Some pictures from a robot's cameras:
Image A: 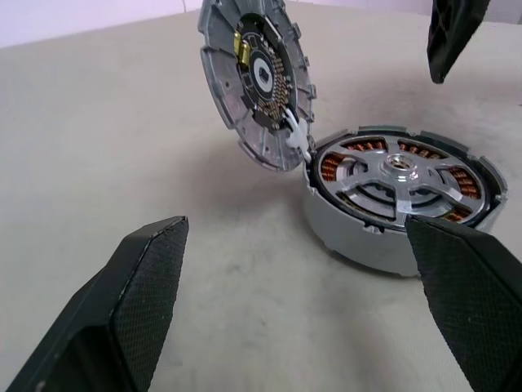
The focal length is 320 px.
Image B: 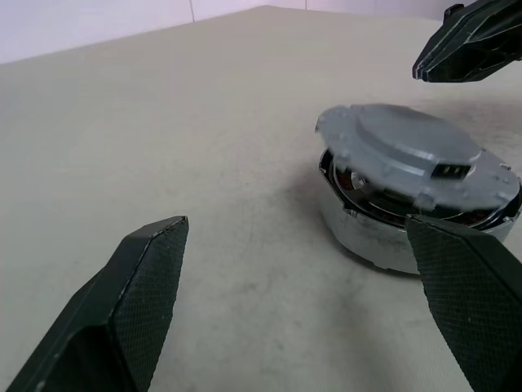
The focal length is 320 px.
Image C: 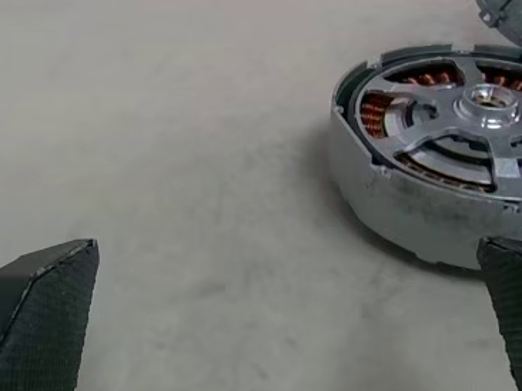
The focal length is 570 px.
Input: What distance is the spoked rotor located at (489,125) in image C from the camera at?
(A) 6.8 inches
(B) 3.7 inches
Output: (A) 6.8 inches
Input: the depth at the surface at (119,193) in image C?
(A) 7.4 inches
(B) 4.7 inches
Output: (A) 7.4 inches
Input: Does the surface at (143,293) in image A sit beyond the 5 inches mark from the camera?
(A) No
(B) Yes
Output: (A) No
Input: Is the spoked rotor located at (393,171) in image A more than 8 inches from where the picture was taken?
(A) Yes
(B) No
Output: (B) No
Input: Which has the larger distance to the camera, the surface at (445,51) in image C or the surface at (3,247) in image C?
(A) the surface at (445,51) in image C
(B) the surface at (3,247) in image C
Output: (A) the surface at (445,51) in image C
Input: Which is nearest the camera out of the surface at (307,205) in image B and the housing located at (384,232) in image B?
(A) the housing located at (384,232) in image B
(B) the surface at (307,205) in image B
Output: (A) the housing located at (384,232) in image B
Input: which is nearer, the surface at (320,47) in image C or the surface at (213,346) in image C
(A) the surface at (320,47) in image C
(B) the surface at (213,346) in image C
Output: (B) the surface at (213,346) in image C
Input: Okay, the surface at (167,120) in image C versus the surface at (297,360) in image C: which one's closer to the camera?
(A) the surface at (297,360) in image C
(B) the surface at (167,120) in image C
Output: (A) the surface at (297,360) in image C
